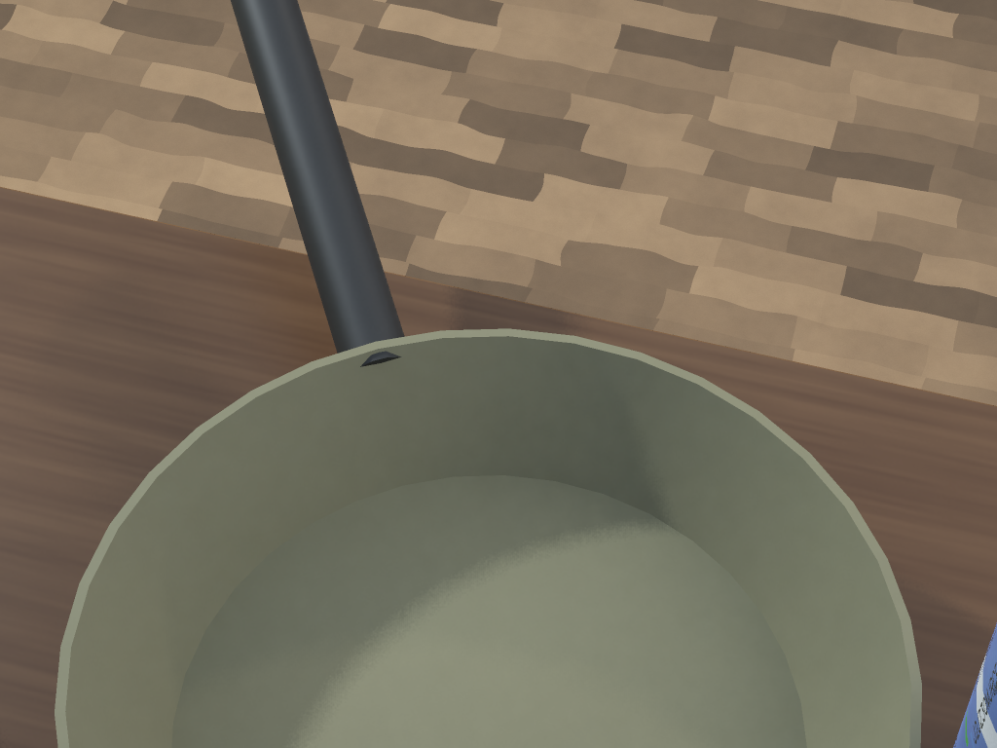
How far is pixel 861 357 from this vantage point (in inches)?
66.25

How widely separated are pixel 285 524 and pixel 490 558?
0.211 ft

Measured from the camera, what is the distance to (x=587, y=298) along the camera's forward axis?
67.61 inches

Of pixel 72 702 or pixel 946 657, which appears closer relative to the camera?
pixel 72 702

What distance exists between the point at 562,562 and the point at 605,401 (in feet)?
0.169

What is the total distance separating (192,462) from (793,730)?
0.639ft

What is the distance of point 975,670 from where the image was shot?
669mm

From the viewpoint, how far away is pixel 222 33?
1.893 metres

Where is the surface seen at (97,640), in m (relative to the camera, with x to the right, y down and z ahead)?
(-0.114, 0.076, 0.631)

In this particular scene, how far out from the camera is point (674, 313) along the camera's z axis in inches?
67.27

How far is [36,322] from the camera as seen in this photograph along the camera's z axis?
749mm

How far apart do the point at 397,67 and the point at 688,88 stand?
0.804 ft

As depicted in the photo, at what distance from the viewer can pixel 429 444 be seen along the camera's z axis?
2.299ft

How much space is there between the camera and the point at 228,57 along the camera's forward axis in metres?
1.876

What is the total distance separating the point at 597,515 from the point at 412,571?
6.1 centimetres

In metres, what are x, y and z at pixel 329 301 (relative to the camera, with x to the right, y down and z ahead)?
(-0.053, -0.023, 0.699)

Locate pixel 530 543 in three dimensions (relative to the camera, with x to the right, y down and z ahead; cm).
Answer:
(1.0, 5.3, 69.1)

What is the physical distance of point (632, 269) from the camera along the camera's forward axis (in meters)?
1.735

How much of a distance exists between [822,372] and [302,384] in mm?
177

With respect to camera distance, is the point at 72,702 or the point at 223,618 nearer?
the point at 72,702
